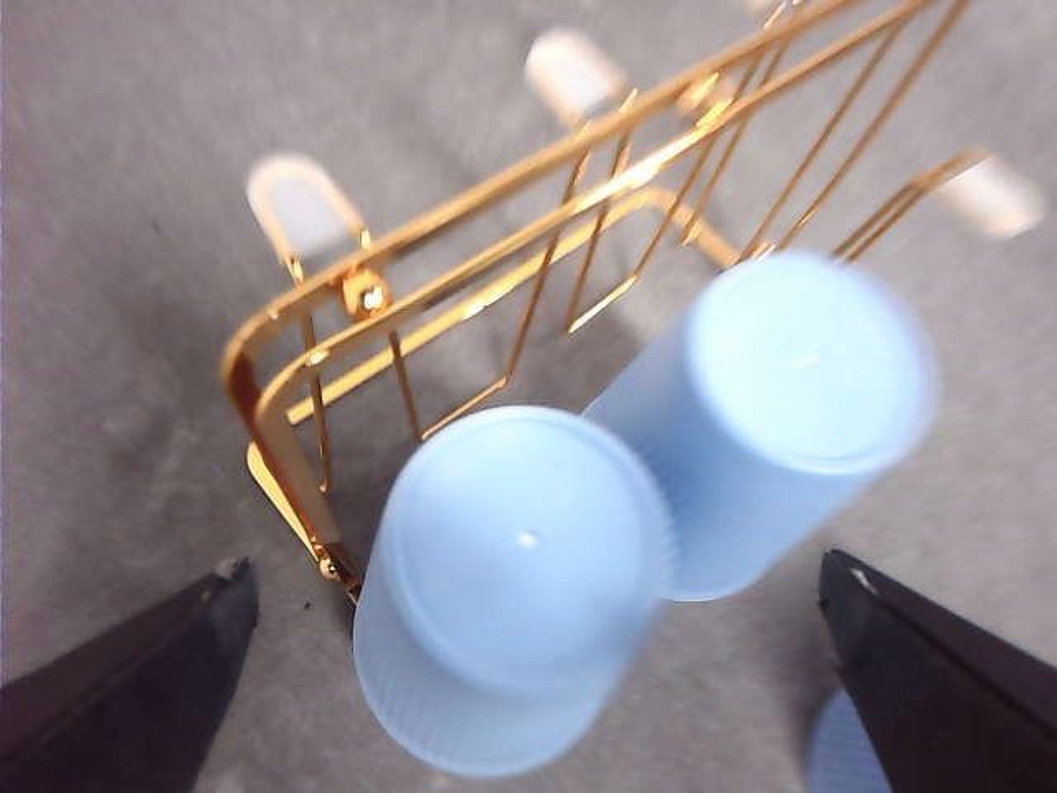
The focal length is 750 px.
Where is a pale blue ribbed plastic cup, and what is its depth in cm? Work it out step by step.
Pixel: (519, 570)
Endpoints: (380, 528), (633, 654)
Apparent size = √((633 - 380)² + (654 - 528)²) = 283 px
Actual size ≈ 5.4 cm
Distance = focal length · actual size / apparent size = 750 · 5.4 / 283 = 14.3 cm
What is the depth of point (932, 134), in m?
0.430
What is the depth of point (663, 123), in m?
0.401
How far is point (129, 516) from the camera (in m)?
0.279
